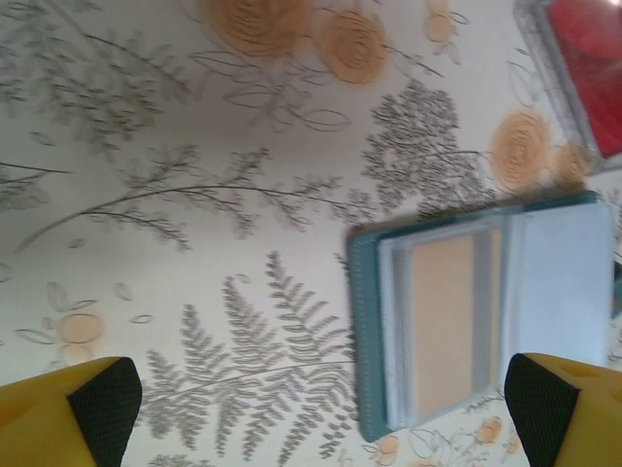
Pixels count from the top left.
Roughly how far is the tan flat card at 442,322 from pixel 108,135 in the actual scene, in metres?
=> 0.160 metres
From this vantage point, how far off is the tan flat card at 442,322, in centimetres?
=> 18.2 centimetres
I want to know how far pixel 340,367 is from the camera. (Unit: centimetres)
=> 17.4 centimetres
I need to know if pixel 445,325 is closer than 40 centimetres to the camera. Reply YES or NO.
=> YES
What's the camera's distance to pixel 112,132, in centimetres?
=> 12.3 centimetres
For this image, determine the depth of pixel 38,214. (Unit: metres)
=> 0.118 metres
